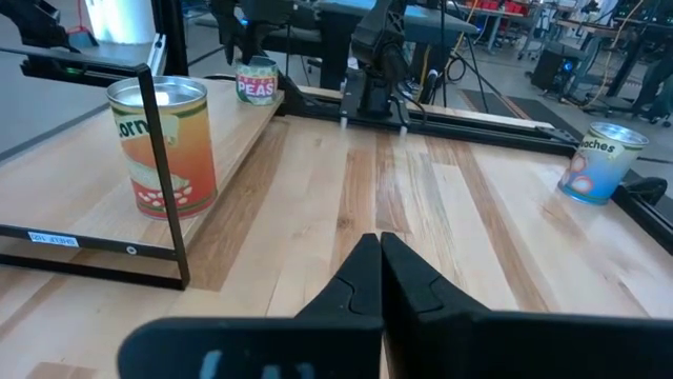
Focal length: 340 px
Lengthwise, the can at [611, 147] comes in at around 11.0 cm.
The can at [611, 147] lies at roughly 44.2 cm from the camera.
